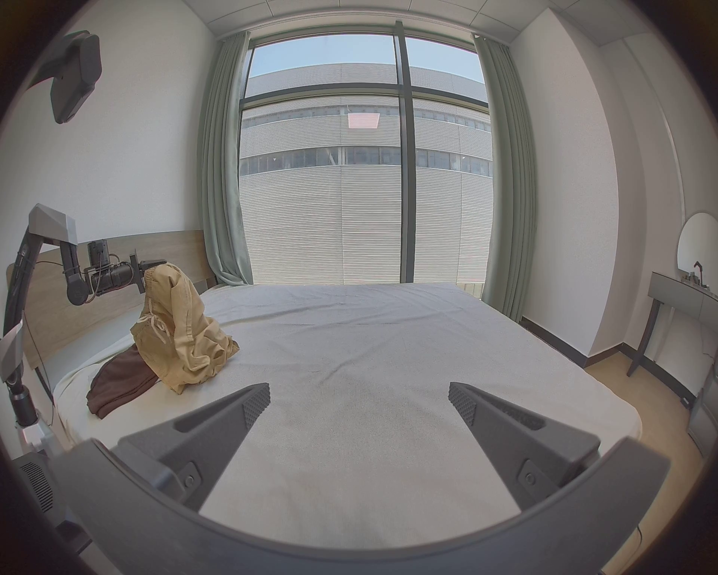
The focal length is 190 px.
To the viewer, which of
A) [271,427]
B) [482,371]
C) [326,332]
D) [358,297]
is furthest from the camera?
[358,297]

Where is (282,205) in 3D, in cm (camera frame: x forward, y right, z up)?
(145.1, -63.2, 66.9)

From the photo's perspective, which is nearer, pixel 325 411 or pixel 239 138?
pixel 325 411

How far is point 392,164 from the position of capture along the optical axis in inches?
55.72

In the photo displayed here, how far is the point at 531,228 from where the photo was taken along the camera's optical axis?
1293mm

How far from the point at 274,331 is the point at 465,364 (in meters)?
0.710

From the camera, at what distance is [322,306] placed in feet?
3.378

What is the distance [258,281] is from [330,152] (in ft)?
4.094

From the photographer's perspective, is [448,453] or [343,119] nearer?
[448,453]

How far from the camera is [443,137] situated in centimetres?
128.3

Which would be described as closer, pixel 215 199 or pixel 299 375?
pixel 299 375

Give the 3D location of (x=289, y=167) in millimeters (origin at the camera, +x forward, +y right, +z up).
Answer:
(1374, -573, 981)

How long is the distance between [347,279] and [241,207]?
111.3 centimetres

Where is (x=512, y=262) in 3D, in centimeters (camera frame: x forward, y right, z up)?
(136.9, 129.7, 21.5)

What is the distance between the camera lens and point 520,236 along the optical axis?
51.68 inches

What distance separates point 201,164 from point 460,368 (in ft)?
6.805

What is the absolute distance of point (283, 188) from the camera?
141.6 centimetres

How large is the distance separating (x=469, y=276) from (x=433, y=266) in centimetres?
35.9

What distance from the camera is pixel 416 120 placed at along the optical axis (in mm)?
1251

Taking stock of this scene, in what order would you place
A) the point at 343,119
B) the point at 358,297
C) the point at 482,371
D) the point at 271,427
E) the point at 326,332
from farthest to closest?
1. the point at 343,119
2. the point at 358,297
3. the point at 326,332
4. the point at 482,371
5. the point at 271,427

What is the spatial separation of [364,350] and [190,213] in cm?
162.4

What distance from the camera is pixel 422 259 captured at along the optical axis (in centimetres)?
152.8

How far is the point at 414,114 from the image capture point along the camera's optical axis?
1.239 m
